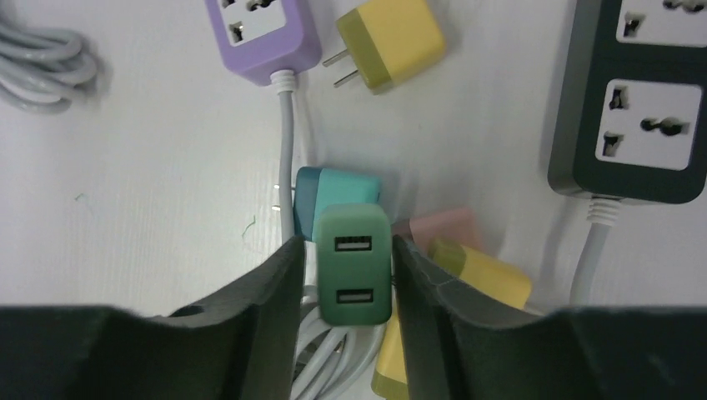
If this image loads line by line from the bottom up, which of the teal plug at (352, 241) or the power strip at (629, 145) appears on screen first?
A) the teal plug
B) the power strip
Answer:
A
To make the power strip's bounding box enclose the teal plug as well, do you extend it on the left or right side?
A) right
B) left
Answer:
B
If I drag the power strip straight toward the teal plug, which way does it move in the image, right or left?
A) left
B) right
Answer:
A
